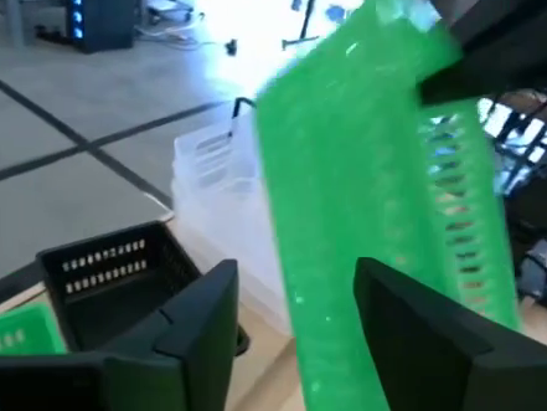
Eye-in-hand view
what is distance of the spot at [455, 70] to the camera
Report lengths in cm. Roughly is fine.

About 16cm.

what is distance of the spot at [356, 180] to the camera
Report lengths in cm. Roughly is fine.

About 16cm.

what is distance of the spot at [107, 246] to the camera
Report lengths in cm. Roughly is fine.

About 37cm.

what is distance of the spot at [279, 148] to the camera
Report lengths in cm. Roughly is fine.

About 17cm.

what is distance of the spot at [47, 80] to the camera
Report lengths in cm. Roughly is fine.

About 257cm.

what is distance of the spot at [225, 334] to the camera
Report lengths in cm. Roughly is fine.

About 8cm.

